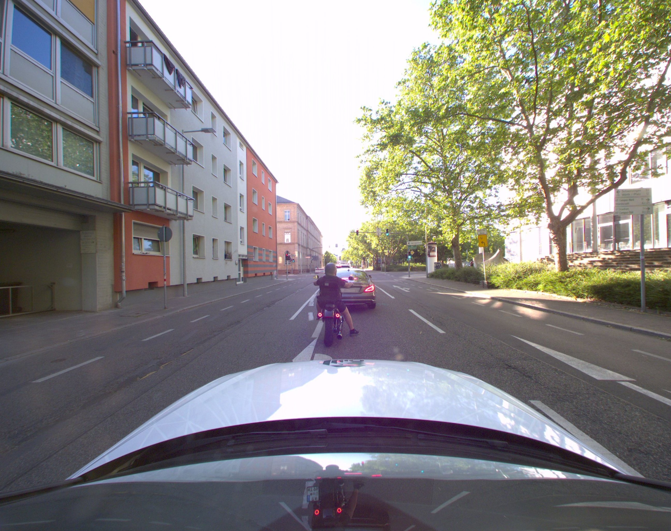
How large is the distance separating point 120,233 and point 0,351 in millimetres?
5591

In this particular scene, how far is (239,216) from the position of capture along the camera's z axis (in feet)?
68.2

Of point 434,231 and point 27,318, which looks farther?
point 434,231

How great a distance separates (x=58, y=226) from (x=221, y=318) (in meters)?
6.12

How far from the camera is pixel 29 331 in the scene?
6.34 metres

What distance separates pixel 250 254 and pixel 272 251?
7163 mm

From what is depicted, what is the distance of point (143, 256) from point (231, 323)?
6628 mm

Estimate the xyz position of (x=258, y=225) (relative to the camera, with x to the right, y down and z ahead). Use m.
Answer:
(-8.17, -3.80, 25.23)

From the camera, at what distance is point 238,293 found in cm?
1515

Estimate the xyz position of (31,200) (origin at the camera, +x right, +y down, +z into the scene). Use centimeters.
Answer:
(-864, -176, 703)

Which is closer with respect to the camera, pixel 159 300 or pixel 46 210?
pixel 46 210

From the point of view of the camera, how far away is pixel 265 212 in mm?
27422

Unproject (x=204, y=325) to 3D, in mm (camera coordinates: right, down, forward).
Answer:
(-3813, 1689, 7051)

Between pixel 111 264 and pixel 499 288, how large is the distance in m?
18.0

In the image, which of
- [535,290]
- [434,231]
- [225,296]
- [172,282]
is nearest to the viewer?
[535,290]

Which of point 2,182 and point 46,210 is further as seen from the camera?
point 46,210

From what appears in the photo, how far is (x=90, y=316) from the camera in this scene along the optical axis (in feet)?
27.2

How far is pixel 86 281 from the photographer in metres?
8.91

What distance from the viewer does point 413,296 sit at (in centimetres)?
1205

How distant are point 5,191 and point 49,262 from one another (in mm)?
3685

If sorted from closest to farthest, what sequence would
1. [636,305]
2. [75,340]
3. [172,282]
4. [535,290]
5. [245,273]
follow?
[75,340]
[636,305]
[535,290]
[172,282]
[245,273]

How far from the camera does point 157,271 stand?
37.7ft

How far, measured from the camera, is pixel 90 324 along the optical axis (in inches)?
283
